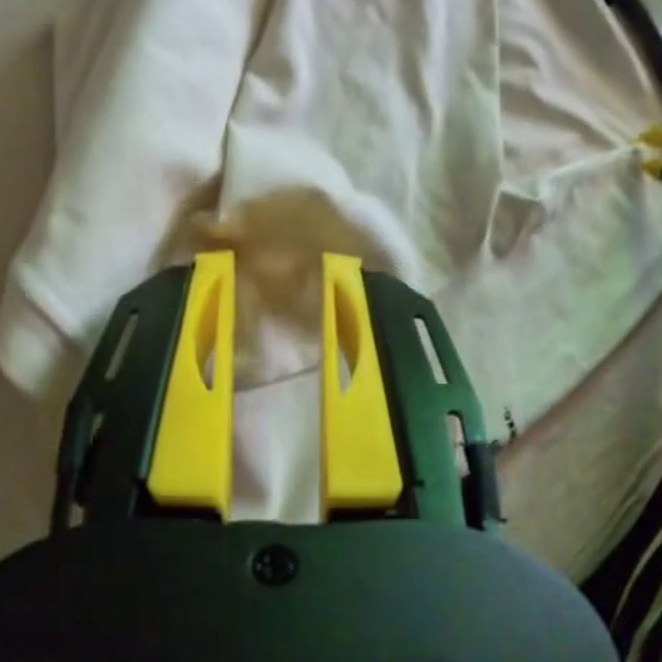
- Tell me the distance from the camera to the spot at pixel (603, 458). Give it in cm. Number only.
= 30.5
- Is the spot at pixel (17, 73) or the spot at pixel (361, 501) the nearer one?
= spot at pixel (361, 501)
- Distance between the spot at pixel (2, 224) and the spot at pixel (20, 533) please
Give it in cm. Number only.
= 15.3
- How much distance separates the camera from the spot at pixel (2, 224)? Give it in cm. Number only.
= 14.3
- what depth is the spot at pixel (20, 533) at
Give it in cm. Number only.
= 14.1
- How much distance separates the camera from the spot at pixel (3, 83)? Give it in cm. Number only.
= 13.7
